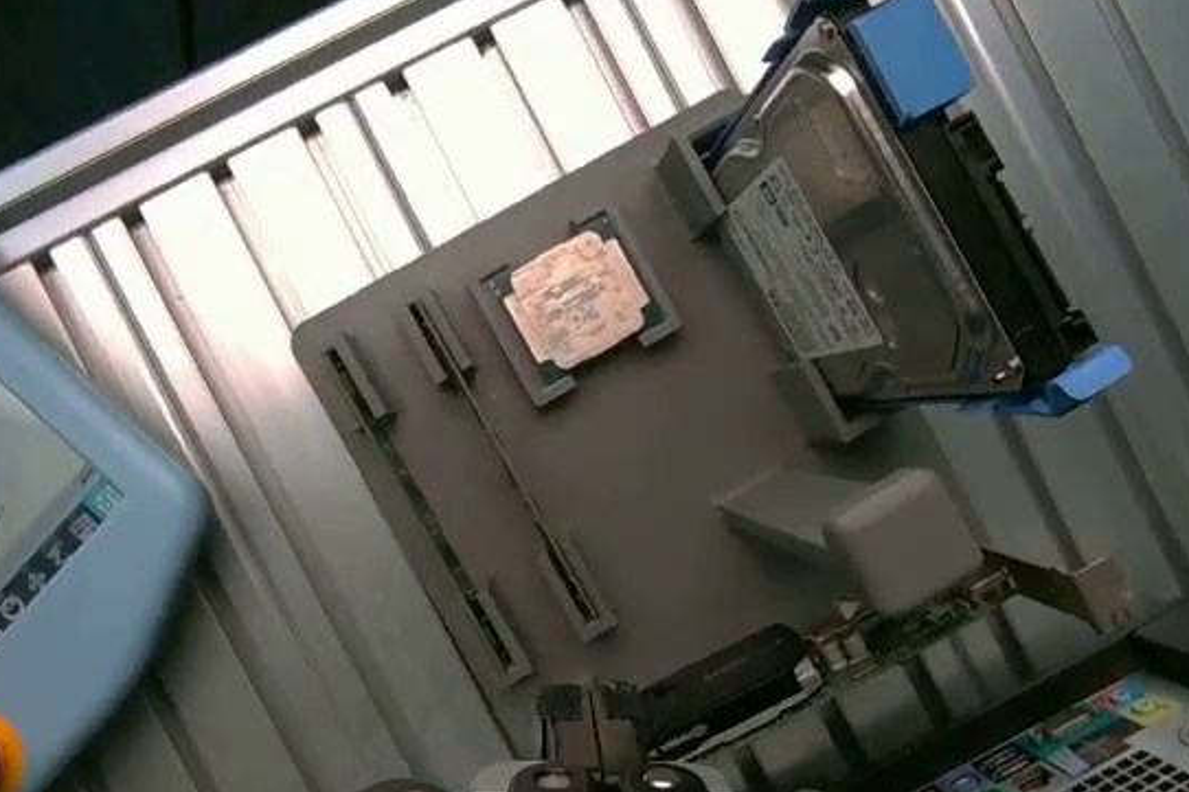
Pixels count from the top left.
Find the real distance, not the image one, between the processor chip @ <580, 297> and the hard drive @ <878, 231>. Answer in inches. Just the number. 5.2
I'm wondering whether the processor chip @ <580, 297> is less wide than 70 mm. Yes
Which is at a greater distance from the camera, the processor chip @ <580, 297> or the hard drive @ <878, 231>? processor chip
